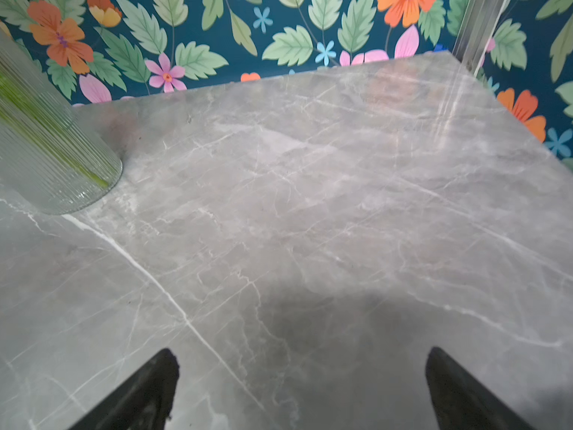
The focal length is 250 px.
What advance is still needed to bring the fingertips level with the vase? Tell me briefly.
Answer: 15.2 centimetres from the fingertips.
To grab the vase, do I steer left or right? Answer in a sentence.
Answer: I'd say left.
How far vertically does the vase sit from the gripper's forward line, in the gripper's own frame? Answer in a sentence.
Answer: Go 6.8 centimetres up.
